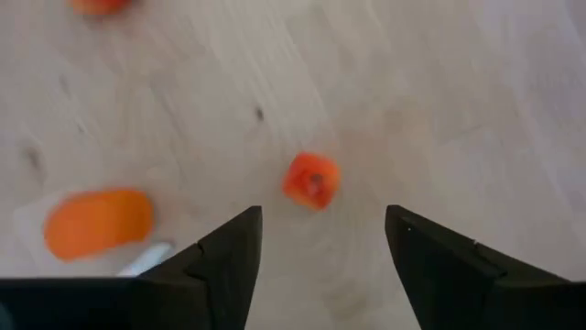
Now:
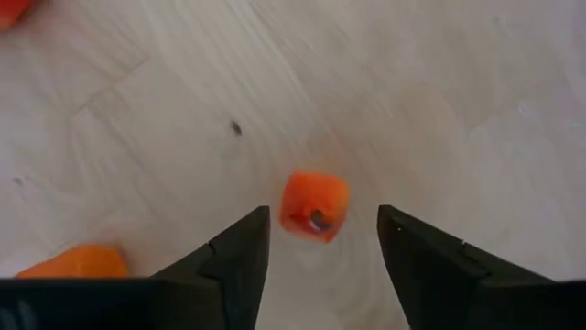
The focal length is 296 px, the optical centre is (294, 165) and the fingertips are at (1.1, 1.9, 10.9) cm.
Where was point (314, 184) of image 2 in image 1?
[314, 159]
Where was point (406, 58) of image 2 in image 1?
[397, 80]
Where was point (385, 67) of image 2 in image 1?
[380, 85]
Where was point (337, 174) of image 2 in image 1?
[333, 158]
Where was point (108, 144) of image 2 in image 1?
[158, 111]
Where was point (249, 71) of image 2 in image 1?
[277, 73]
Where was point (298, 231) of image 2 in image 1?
[297, 195]
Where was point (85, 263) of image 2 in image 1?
[120, 206]
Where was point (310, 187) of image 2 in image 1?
[311, 161]
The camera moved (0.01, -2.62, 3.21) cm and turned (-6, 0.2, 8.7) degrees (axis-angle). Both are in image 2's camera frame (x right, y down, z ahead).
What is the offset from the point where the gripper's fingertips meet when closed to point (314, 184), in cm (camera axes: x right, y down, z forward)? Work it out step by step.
Match in image 1: (314, 159)
Lens distortion: small
With the camera's turn undone = (314, 159) rotated by (6, -0.2, -8.7) degrees = (310, 125)
Shift in y = 125 - 184 = -59 px
Pixels from centre = 125 - 165 = -40 px
Depth = (focal length * move down - pixels from centre * move ahead) / shift = (296 * (-2.62) - (-40) * 3.21) / (-59) = (-775.52 - (-128.4)) / (-59) = -647.12 / (-59) = 11.0 cm
Right of the camera = (x - centre x) * depth / focal length = (314 - 294) * 11.0 / 296 = 0.7 cm
Down from the camera = (y - centre y) * depth / focal length = (184 - 165) * 11.0 / 296 = 0.7 cm
From the fingertips = (right, down, depth) - fingertips = (0.7, 0.7, 11.0) - (1.1, 1.9, 10.9) = (-0.4, -1.2, 0.1) cm
Would closing now pinch that exact spot? maybe
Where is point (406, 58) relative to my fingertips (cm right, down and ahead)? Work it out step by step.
Match in image 1: (397, 80)
Lens distortion: small
With the camera's turn undone = (397, 80) rotated by (6, -0.2, -8.7) degrees = (383, 30)
Shift in y = 30 - 58 = -28 px
Pixels from centre = 30 - 165 = -135 px
Depth = (focal length * move down - pixels from centre * move ahead) / shift = (296 * (-2.62) - (-135) * 3.21) / (-28) = (-775.52 - (-433.35)) / (-28) = -342.17 / (-28) = 12.2 cm
Right of the camera = (x - centre x) * depth / focal length = (406 - 294) * 12.2 / 296 = 4.6 cm
Down from the camera = (y - centre y) * depth / focal length = (58 - 165) * 12.2 / 296 = -4.4 cm
From the fingertips = (right, down, depth) - fingertips = (4.6, -4.4, 12.2) - (1.1, 1.9, 10.9) = (3.5, -6.3, 1.3) cm
Would closing now pinch that exact spot? no
